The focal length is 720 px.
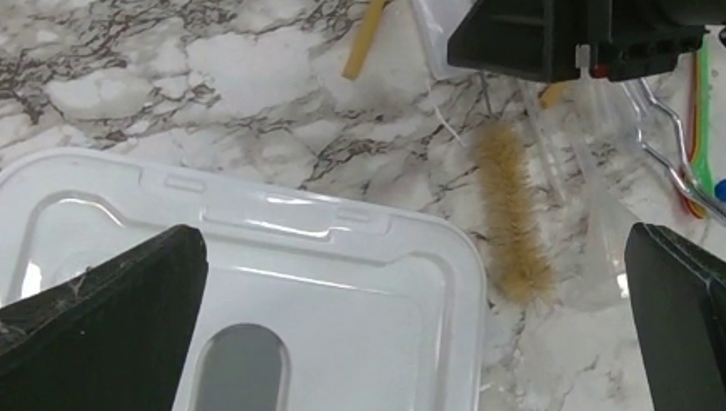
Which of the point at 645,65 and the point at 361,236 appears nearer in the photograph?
the point at 645,65

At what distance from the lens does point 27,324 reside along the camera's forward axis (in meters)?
0.098

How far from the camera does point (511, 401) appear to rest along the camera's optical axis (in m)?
0.353

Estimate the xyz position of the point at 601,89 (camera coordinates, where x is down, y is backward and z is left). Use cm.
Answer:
(-6.8, -40.6, -14.0)

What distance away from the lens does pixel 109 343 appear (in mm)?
112

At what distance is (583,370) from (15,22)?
309 millimetres

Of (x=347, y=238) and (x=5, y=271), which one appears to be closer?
(x=5, y=271)

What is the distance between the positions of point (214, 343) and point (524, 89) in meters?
0.208

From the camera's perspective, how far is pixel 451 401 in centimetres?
32.9

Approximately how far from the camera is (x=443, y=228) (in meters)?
0.344

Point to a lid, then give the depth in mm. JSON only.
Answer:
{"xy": [291, 294], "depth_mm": 316}

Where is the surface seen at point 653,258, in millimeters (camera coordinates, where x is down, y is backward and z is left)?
(10, -128, -53)

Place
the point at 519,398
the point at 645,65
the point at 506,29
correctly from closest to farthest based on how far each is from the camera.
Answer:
1. the point at 645,65
2. the point at 506,29
3. the point at 519,398

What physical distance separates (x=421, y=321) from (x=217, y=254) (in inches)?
3.73

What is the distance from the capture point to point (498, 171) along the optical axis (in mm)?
375

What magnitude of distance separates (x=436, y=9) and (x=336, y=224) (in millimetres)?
133

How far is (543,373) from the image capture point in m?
0.360

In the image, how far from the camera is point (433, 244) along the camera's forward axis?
0.340 meters
